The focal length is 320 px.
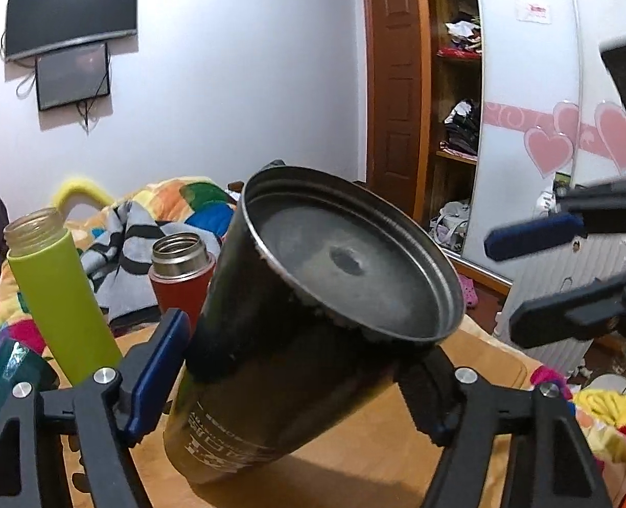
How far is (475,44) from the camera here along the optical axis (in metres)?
1.064

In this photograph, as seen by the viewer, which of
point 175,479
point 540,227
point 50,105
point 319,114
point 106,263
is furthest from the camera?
point 319,114

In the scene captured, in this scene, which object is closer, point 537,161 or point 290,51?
point 537,161

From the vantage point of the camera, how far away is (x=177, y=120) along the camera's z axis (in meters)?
1.528

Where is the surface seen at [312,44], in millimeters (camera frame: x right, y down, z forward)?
(25, -1480, 1870)

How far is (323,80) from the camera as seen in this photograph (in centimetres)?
205.7

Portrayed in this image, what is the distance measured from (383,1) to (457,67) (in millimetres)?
1079

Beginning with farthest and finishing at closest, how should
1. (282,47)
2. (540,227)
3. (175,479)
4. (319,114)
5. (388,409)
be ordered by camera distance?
(319,114)
(282,47)
(388,409)
(175,479)
(540,227)

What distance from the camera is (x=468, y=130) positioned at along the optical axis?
1.359 meters

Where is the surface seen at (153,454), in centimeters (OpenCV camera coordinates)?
(-12.0, 16.2, 18.6)

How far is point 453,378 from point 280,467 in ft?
0.573

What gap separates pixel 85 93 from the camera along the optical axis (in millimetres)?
1081

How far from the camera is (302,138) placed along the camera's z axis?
214.1cm

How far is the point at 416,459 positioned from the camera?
0.613 feet

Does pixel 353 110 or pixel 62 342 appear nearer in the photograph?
pixel 62 342

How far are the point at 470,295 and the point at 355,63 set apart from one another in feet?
6.479

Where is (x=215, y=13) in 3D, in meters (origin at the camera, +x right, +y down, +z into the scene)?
(-0.542, -1.397, 1.367)

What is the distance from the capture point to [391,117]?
2.219 m

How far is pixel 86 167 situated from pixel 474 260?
205.7 cm

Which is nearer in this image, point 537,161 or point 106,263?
point 106,263

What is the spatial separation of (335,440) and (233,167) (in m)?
1.883

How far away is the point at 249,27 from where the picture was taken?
1.540m

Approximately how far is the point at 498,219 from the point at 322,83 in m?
1.565
